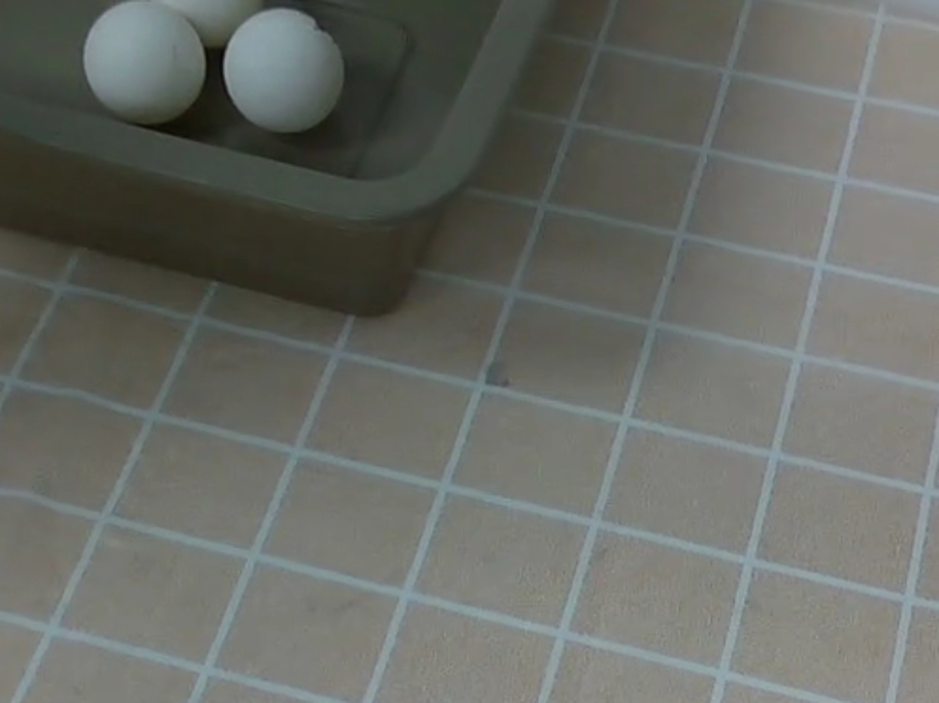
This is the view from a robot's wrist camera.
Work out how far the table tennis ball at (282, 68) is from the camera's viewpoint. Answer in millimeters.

567 mm.

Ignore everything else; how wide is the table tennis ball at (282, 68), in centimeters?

4.0 cm.

